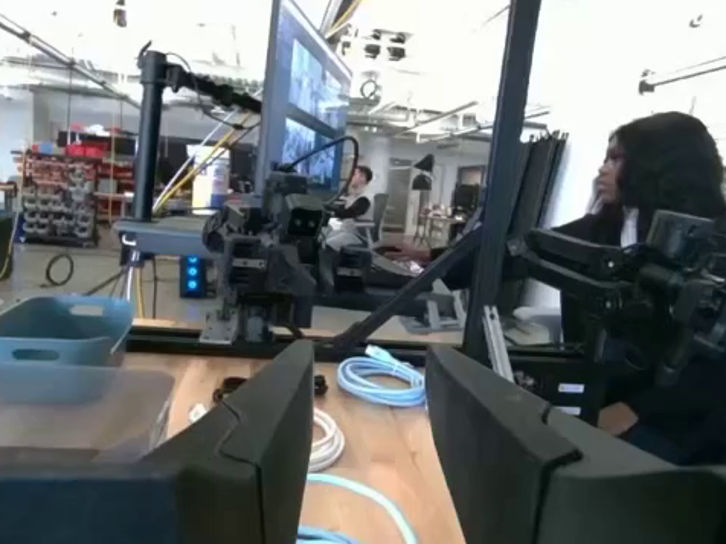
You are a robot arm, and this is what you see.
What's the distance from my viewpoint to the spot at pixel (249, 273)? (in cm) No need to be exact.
55 cm
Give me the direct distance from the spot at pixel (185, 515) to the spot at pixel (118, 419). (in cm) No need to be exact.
45 cm
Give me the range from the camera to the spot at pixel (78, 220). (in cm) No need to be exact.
388 cm
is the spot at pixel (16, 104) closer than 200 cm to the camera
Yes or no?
No
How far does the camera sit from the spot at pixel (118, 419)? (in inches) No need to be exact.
16 in
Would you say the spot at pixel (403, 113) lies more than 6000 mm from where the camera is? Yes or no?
No
